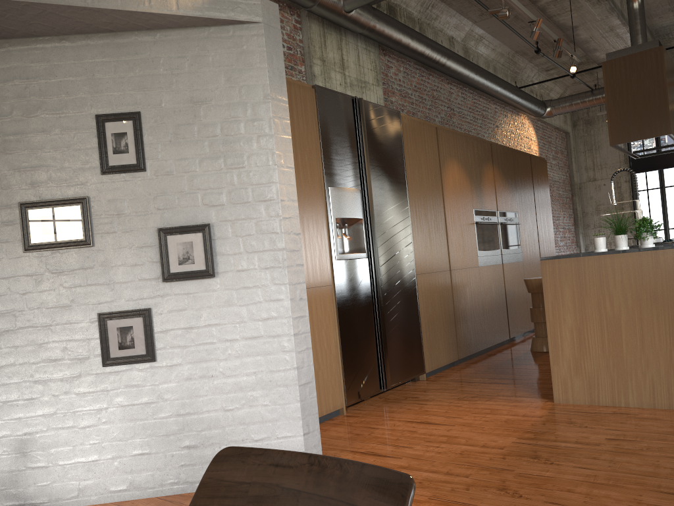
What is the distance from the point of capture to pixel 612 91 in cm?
704

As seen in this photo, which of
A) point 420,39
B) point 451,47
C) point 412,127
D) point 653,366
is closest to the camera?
point 653,366

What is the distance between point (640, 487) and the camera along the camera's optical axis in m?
3.13

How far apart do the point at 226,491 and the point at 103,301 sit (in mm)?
2309

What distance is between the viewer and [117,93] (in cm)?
369

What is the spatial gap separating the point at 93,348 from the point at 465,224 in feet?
17.5

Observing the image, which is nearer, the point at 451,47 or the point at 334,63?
the point at 334,63

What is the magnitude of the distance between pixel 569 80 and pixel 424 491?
12.9 meters

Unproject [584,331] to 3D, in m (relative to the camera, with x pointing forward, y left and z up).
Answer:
(4.85, -2.05, -0.49)

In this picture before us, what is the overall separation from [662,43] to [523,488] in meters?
11.7

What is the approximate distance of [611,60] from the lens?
7.03m

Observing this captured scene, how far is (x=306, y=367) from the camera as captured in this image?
12.6 ft

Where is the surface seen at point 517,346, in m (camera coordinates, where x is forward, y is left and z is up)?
(8.35, -2.59, -1.06)

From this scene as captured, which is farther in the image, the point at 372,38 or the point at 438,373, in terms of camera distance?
the point at 372,38

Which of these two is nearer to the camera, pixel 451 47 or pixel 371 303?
pixel 371 303

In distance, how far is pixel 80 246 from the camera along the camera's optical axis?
365 cm

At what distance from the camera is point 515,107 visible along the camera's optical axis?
11507mm

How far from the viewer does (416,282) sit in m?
6.54

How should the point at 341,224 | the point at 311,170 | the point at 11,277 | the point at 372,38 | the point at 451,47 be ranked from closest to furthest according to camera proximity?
the point at 11,277 < the point at 311,170 < the point at 341,224 < the point at 372,38 < the point at 451,47

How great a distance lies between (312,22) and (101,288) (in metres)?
4.44

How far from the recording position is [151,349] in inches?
145

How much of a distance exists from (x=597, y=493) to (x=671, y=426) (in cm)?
138

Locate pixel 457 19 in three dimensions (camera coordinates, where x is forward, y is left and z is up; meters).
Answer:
(9.50, -1.96, 4.11)
